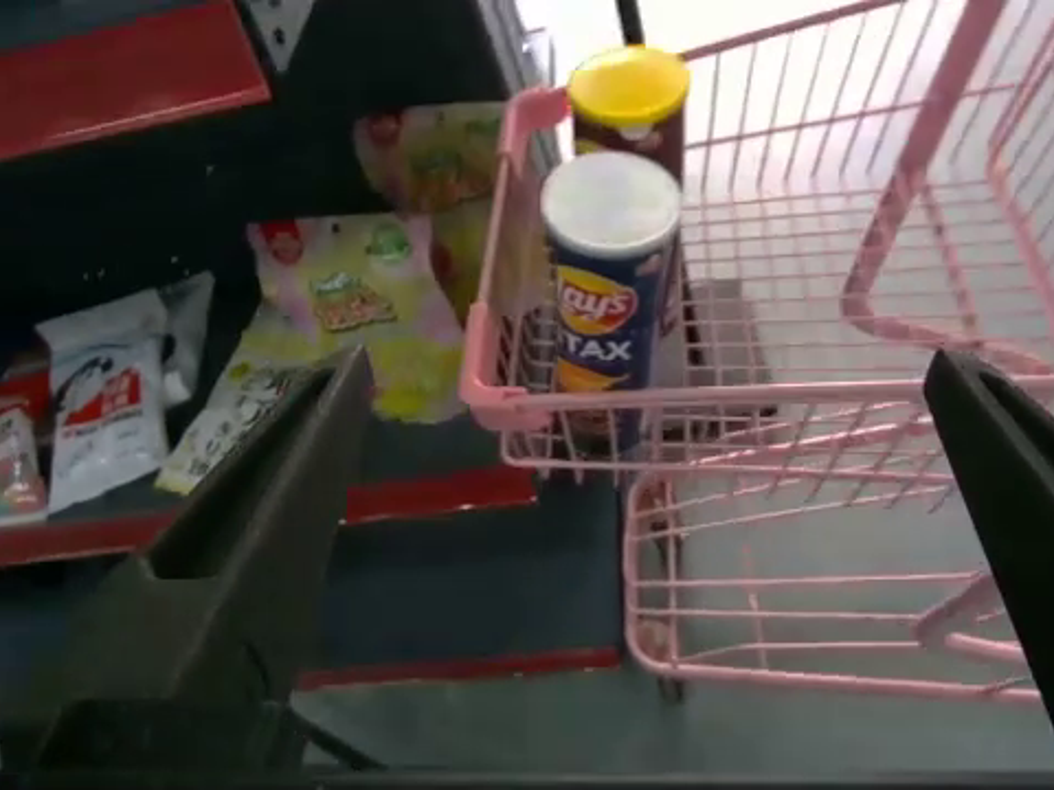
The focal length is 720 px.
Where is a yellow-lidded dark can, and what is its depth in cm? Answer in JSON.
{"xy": [609, 198], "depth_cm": 34.2}
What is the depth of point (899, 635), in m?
0.98
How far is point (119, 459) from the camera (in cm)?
71.1
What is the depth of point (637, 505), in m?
1.02
